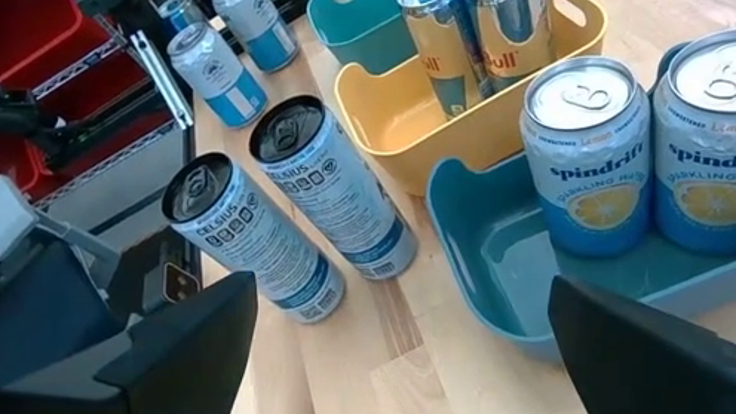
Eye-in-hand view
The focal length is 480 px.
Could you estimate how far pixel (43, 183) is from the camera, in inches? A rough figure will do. approximately 72 inches
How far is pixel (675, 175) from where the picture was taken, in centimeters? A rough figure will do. approximately 25 centimeters
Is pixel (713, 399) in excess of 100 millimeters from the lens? no
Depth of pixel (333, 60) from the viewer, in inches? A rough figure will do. approximately 24 inches
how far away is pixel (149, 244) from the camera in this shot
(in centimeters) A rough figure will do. approximately 203 centimeters
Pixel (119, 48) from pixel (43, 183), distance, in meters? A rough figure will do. approximately 0.68 meters
